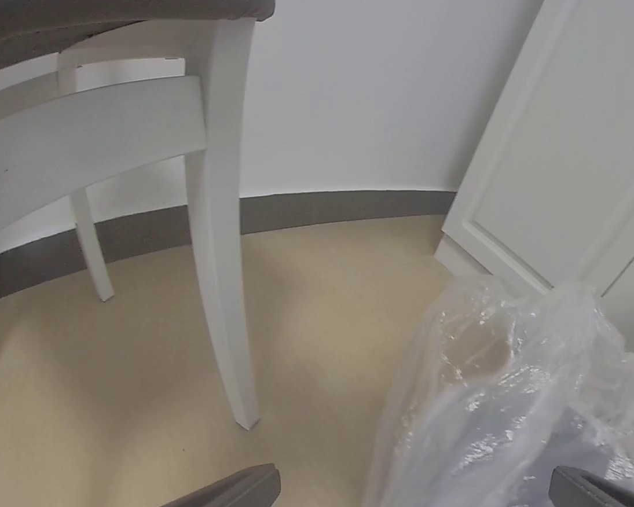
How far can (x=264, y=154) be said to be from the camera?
0.652m

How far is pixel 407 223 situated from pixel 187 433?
2.599 feet

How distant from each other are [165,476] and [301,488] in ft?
0.569

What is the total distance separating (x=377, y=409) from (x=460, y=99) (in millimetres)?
818

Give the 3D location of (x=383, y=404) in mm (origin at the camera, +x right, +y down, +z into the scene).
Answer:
(93, 230, 410)

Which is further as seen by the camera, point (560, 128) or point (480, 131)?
point (480, 131)

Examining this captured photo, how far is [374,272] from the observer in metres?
0.684

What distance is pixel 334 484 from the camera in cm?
30.7

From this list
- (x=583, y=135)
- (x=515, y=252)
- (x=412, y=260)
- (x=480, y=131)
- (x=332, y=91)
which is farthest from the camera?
(x=480, y=131)

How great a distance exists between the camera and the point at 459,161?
0.900m

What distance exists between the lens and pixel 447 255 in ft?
2.410

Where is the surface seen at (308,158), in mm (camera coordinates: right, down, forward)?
(-24, -215, 701)

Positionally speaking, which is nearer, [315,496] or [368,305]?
[315,496]

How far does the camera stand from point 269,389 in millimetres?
419

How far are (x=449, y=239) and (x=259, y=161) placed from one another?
0.485 metres

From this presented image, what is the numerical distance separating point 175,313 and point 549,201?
0.711m

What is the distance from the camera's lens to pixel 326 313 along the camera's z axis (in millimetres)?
559

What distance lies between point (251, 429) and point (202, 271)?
25.3 centimetres

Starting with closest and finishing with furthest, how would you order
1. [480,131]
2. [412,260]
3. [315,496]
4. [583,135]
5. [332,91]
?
[315,496] → [583,135] → [332,91] → [412,260] → [480,131]

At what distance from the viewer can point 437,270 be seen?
0.728 meters

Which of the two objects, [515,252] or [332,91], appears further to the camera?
[332,91]

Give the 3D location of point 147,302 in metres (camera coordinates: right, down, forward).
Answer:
(-0.311, 0.075, 0.533)

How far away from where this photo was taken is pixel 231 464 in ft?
1.063
